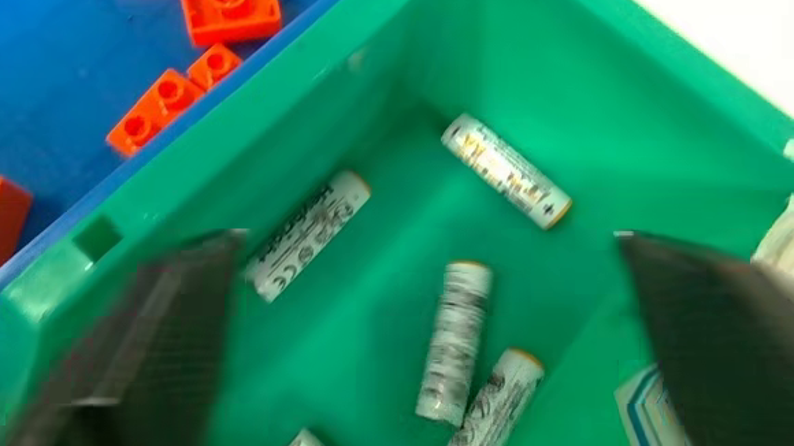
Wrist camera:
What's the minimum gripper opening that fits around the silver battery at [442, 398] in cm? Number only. 1.5
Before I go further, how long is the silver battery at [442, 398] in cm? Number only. 5.3
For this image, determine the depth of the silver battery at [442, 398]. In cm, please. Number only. 16.9
